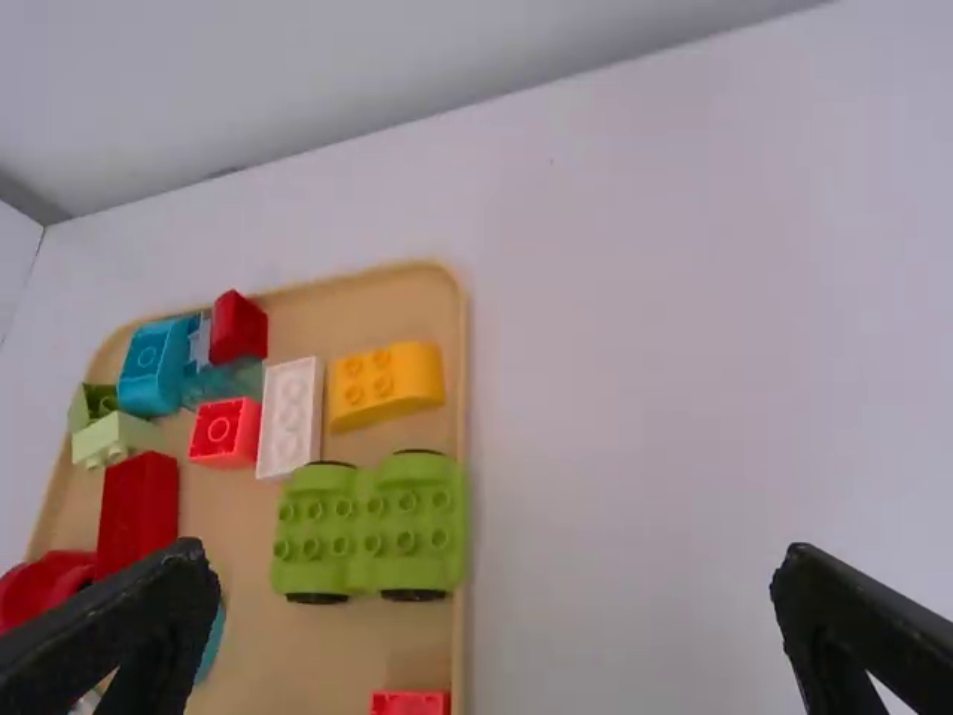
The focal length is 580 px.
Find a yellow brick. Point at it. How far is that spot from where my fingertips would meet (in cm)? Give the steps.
Where the fingertips would meet: pixel (492, 574), depth ~ 9.5 cm
Yellow brick: pixel (395, 380), depth ~ 28.7 cm
Ahead = object depth - fingertip depth = 28.7 - 9.5 = 19.2 cm
Right of the fingertips ~ -4.7 cm
Down from the fingertips ~ -2.6 cm
Straight-line distance = sqrt(ahead**2 + right**2 + down**2) = sqrt(19.2**2 + (-4.7)**2 + (-2.6)**2) = 19.9 cm
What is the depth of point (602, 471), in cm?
26.0
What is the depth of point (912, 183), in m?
0.266
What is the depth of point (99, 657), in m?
0.068
